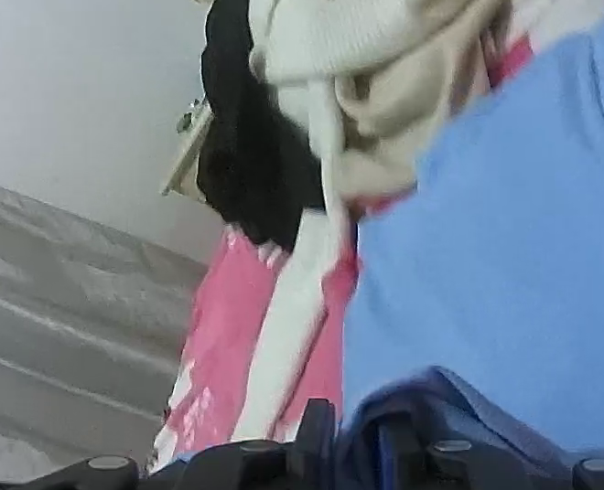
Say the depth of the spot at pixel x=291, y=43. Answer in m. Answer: about 0.517 m
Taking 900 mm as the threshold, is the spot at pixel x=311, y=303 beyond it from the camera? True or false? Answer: false
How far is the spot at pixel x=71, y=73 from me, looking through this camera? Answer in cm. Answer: about 169.4 cm
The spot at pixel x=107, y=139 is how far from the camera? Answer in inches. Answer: about 71.7 in
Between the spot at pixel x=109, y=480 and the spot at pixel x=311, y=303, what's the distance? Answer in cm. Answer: about 42.6 cm
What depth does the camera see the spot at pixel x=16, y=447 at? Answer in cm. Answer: about 149.8 cm
